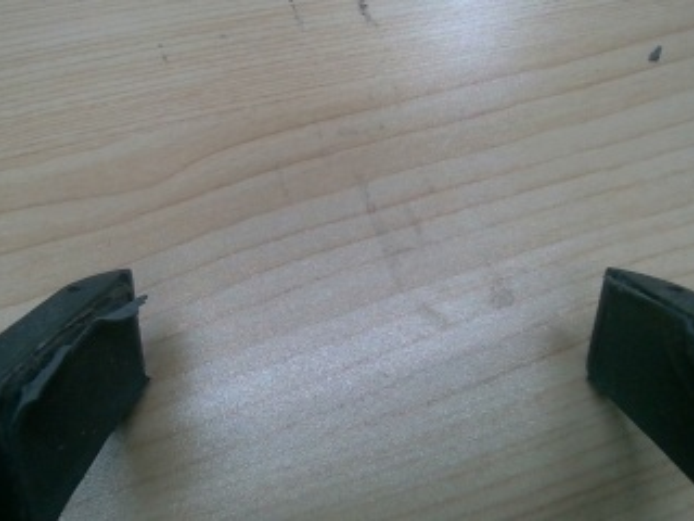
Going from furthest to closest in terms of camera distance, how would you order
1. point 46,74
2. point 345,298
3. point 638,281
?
1. point 46,74
2. point 345,298
3. point 638,281

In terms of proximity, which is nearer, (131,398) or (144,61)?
(131,398)

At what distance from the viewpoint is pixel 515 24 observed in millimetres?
151

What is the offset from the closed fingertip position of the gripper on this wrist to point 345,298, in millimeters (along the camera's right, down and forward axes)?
(-3, 2, -3)

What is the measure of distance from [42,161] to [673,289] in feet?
0.47

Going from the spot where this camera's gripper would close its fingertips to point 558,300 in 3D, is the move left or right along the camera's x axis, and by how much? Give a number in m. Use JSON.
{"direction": "right", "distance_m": 0.047}

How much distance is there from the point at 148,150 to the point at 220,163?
0.79 inches

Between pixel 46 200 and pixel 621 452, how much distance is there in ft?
0.48

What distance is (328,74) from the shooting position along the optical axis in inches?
5.43

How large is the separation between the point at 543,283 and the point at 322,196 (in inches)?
2.27

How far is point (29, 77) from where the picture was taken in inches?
5.16

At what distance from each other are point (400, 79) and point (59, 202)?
10.0 cm

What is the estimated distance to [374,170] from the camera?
125 millimetres

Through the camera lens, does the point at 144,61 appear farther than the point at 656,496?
Yes

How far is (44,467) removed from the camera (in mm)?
59

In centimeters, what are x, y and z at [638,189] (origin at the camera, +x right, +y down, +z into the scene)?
(7.6, -1.8, 12.8)

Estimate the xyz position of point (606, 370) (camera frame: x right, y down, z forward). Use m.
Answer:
(0.047, 0.020, 0.089)

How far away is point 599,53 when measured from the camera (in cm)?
14.7

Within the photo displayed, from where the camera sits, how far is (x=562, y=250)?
119mm

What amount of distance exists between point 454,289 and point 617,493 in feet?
0.17

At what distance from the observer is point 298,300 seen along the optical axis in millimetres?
109

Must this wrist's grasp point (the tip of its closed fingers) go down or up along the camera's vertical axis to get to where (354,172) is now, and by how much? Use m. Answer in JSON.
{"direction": "up", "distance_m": 0.030}

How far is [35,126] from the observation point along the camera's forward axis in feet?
0.41

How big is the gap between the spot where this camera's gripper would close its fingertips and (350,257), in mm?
8

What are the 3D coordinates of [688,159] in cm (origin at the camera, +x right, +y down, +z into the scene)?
(9.2, -2.7, 13.3)

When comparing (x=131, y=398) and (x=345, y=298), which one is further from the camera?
(x=345, y=298)

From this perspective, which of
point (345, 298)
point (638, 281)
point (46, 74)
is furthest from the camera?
point (46, 74)
